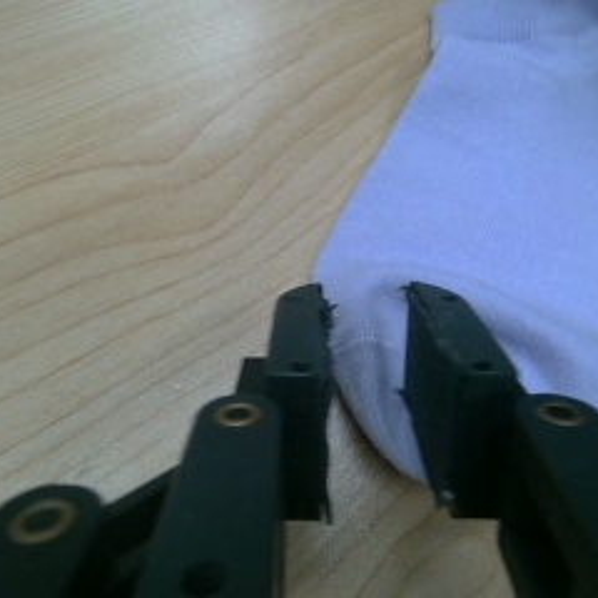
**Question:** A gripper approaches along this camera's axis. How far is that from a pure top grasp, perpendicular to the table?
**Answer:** 29°

